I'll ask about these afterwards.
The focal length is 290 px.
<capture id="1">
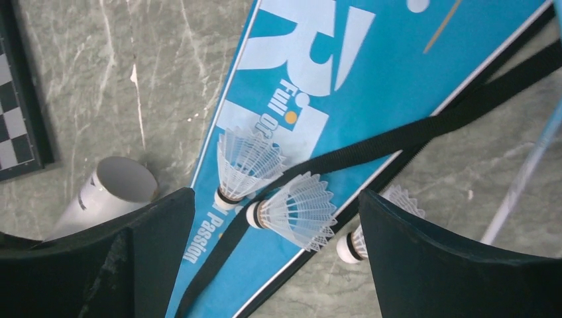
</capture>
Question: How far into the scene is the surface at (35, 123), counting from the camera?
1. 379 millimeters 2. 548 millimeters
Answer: 1. 379 millimeters

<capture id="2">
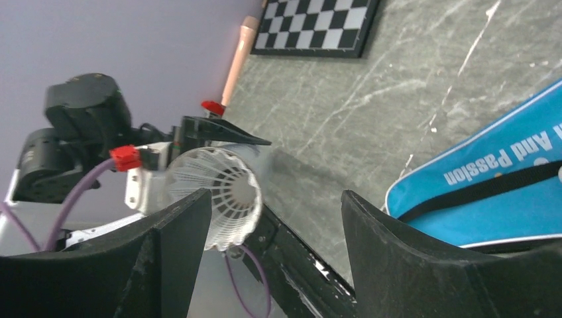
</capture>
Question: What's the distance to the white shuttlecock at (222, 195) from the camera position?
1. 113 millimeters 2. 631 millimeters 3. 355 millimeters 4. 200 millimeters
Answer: 4. 200 millimeters

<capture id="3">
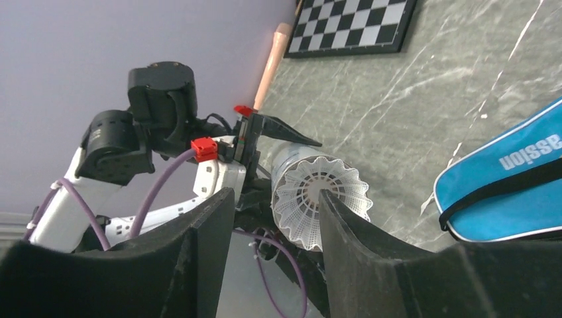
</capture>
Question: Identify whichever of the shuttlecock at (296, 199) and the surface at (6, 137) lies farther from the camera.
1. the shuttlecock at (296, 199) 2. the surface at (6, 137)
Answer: 2. the surface at (6, 137)

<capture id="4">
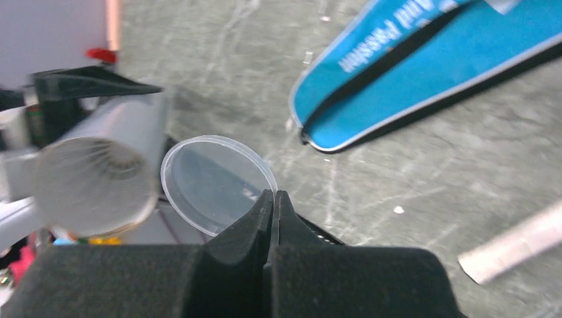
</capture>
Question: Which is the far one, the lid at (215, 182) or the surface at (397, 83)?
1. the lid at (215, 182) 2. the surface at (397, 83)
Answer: 2. the surface at (397, 83)

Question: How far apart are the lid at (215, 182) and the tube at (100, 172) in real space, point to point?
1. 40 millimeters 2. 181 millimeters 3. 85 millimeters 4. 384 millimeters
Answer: 3. 85 millimeters

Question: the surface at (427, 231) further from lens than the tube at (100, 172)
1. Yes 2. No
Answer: 1. Yes

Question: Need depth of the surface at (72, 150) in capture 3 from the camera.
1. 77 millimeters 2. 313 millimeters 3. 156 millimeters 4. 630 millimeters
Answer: 4. 630 millimeters

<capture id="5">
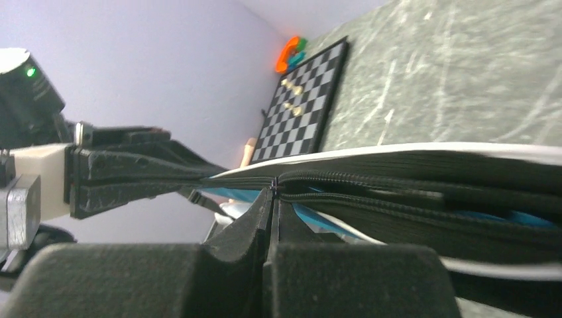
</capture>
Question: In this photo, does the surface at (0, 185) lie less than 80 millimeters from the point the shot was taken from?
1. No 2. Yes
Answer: 1. No

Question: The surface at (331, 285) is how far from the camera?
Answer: 30 millimeters

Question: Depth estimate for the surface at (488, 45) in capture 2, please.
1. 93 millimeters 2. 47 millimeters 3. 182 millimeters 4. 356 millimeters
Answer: 4. 356 millimeters

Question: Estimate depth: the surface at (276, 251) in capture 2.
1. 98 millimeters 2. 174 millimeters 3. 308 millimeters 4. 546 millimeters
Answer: 4. 546 millimeters

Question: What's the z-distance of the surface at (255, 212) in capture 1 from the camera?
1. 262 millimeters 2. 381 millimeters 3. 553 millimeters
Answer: 1. 262 millimeters

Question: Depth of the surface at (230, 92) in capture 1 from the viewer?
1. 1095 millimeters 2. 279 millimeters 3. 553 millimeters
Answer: 2. 279 millimeters

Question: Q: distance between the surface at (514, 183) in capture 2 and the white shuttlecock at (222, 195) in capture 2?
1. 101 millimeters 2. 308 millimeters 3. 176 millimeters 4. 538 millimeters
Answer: 2. 308 millimeters

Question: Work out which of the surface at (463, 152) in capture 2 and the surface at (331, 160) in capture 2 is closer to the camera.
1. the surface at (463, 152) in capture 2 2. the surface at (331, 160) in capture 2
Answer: 1. the surface at (463, 152) in capture 2

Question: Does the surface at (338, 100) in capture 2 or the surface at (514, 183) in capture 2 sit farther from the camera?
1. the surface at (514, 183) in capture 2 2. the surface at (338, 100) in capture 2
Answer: 2. the surface at (338, 100) in capture 2

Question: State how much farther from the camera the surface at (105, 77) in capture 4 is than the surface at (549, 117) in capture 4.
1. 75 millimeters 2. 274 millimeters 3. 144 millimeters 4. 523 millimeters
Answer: 1. 75 millimeters

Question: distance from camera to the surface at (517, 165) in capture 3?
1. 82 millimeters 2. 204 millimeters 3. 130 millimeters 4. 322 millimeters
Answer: 4. 322 millimeters

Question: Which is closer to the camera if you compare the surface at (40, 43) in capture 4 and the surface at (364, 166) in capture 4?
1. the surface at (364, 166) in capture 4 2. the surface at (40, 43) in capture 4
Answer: 1. the surface at (364, 166) in capture 4

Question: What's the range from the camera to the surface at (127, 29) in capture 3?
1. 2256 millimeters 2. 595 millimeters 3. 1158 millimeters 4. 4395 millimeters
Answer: 2. 595 millimeters

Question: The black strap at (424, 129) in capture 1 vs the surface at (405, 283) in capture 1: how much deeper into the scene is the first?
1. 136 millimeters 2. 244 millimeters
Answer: 1. 136 millimeters

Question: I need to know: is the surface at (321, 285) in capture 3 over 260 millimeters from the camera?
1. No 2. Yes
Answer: 2. Yes

